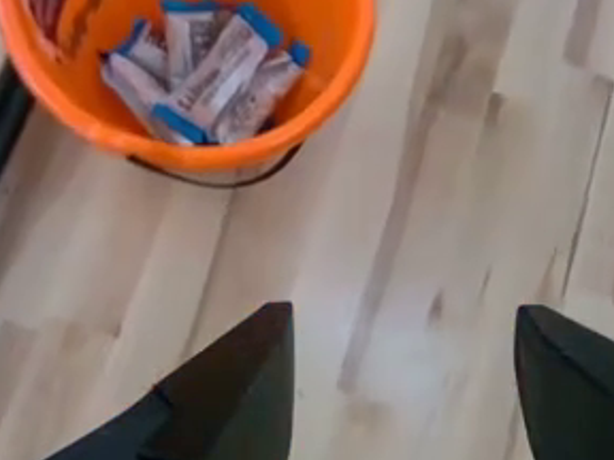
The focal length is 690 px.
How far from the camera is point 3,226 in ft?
1.348

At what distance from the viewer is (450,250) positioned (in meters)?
0.451

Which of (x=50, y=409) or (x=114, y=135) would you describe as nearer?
(x=114, y=135)

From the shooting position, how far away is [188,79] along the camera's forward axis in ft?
1.291

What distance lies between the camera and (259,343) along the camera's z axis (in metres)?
0.089

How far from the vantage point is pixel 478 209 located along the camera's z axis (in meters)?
0.458

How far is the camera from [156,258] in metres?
0.422

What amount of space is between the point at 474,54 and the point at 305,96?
15.7cm

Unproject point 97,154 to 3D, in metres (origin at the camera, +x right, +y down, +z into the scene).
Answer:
(-0.127, -0.046, 0.425)

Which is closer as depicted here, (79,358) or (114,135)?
(114,135)

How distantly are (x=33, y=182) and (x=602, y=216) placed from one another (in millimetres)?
373

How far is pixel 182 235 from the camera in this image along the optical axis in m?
0.426

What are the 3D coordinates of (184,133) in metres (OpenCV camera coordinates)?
(-0.068, -0.055, 0.392)

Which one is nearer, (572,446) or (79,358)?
(572,446)

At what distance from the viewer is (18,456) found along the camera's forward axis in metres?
0.395

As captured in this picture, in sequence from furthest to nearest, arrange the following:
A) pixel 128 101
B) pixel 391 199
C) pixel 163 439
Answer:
pixel 391 199, pixel 128 101, pixel 163 439

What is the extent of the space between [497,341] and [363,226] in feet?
0.380

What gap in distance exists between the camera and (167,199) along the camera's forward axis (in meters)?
0.428

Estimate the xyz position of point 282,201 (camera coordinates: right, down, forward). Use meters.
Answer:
(-0.015, -0.018, 0.439)

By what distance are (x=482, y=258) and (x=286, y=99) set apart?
0.549 ft

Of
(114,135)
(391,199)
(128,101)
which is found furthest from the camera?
(391,199)

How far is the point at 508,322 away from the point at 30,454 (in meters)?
0.298

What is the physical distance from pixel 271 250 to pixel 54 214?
13.0 cm
